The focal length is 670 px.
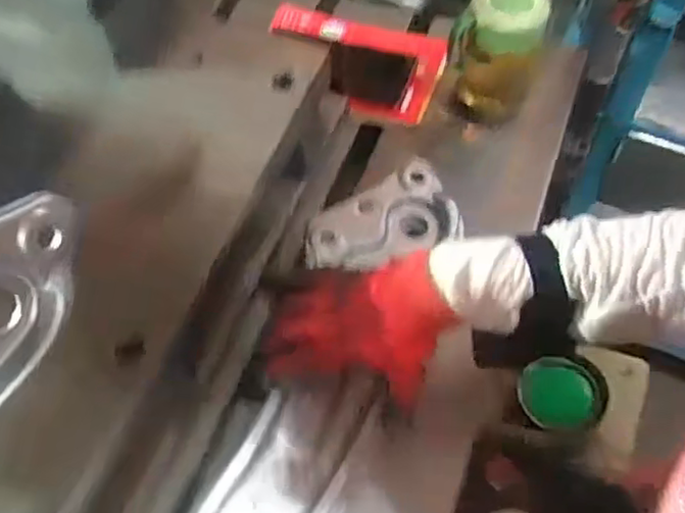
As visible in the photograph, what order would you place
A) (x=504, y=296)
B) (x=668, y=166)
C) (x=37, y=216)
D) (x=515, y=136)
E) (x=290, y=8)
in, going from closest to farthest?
(x=37, y=216), (x=504, y=296), (x=515, y=136), (x=290, y=8), (x=668, y=166)

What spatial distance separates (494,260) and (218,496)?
0.252m

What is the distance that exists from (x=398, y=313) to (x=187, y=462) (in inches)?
7.87

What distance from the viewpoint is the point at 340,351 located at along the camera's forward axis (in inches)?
18.97

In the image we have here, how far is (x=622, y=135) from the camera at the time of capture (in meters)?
1.039

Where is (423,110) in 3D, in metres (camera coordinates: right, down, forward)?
(0.081, -0.147, 0.678)

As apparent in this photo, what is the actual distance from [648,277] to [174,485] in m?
0.358

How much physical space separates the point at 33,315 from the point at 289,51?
33.4 centimetres

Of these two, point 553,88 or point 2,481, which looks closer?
point 2,481

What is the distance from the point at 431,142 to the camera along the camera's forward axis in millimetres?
686

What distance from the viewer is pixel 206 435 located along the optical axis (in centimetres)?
50.7

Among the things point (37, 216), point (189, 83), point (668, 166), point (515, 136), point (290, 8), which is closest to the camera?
point (37, 216)

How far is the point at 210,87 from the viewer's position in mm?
572

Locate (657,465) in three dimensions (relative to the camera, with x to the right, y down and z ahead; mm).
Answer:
(278, 185, 610)

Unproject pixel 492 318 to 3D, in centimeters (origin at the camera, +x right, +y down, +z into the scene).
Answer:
(9.8, 4.0, 44.5)

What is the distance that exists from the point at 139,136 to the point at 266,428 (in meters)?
0.263

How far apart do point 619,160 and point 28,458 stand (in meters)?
0.907

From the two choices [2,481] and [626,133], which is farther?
[626,133]

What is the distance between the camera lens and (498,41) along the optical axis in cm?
60.2

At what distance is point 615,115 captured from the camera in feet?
3.348

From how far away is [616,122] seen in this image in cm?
103.2

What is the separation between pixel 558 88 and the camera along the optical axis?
68.5 cm

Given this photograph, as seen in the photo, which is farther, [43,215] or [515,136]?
[515,136]
